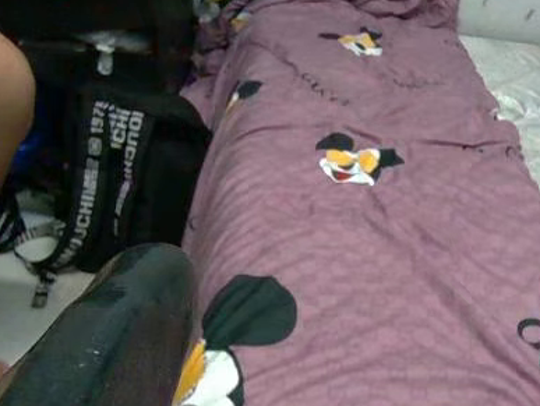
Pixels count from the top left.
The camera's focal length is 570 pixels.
Question: How far away from the viewer does point (317,10) sit? Answer in a sentence.
Answer: Point (317,10) sits 125.3 cm from the camera.

Question: Between the black bag at (122,175) and the mauve cartoon-print quilt at (380,239), what's the distance? Answer in a sentence.
Answer: From the black bag at (122,175) to the mauve cartoon-print quilt at (380,239) it is 60.2 cm.

Question: From where this photo was taken, how far away is the mauve cartoon-print quilt at (380,239)? Answer in a sentence.
Answer: The distance from the camera to the mauve cartoon-print quilt at (380,239) comes out to 64.2 cm.

Question: Point (369,133) is it farther from camera than the black bag at (122,175)? Write 1 for yes and 0 for no.
Answer: 0

